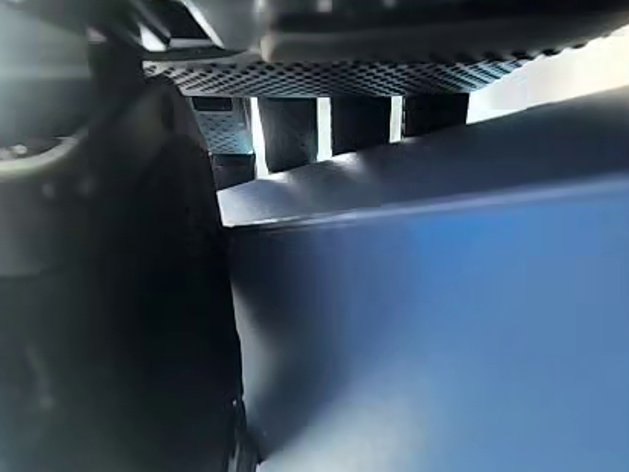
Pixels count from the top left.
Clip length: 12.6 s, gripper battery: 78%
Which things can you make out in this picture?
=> There is a big smooth blue panel-like object, a dark rounded shape on the left, a black textured strip, and some dark upright bars.
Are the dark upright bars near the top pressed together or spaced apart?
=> Spaced apart, with gaps between
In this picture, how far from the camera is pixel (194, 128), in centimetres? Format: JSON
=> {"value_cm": 6.3}
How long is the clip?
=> The clip is 12.6 s long.
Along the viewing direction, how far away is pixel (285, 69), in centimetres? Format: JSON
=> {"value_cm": 6.9}
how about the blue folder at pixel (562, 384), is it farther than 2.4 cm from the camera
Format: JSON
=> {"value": true}
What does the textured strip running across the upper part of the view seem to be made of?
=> It looks like black plastic or rubber with a patterned surface.
